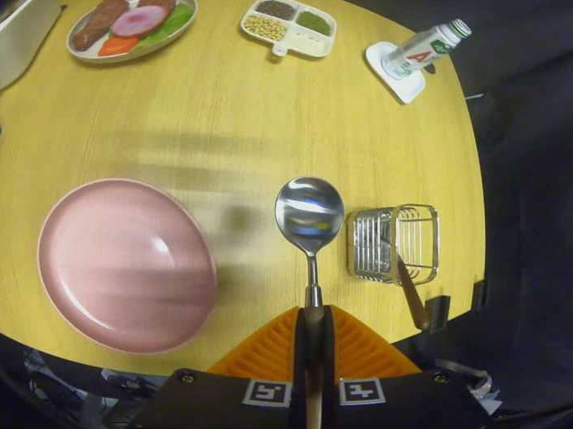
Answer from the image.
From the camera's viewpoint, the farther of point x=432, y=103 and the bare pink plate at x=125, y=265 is point x=432, y=103.
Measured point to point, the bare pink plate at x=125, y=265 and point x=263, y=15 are 18.7 inches apart.
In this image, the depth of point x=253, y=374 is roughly 3.1 inches.
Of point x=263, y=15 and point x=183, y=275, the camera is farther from point x=263, y=15.
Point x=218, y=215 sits 11.9 inches from the camera.
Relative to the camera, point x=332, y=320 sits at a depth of 4.9 inches.
